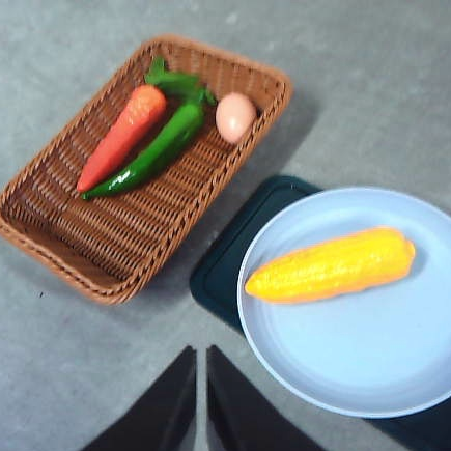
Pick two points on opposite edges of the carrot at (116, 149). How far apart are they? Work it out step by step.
Real span ≈ 13.1 cm
Edge pixels: (92, 187), (157, 88)
Span in pixels = √((157 − 92)² + (187 − 88)²) = 118 px
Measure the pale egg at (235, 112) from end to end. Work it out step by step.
Real span ≈ 5.0 cm
Edge pixels: (222, 137), (244, 96)
Span in pixels = √((244 − 222)² + (137 − 96)²) = 47 px
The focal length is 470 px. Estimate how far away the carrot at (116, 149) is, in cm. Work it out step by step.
Distance = focal length × real span / span in pixels = 470 × 13.1 / 118 = 52.2 cm
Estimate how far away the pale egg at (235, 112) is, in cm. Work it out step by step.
Distance = focal length × real span / span in pixels = 470 × 5.0 / 47 = 50.0 cm
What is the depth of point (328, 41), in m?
0.569
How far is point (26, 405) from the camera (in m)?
0.424
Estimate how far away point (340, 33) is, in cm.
57.1
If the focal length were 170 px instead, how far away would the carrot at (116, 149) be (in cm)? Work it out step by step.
Distance = focal length × real span / span in pixels = 170 × 13.1 / 118 = 18.9 cm
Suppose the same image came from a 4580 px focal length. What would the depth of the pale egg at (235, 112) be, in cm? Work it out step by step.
Distance = focal length × real span / span in pixels = 4580 × 5.0 / 47 = 487.2 cm
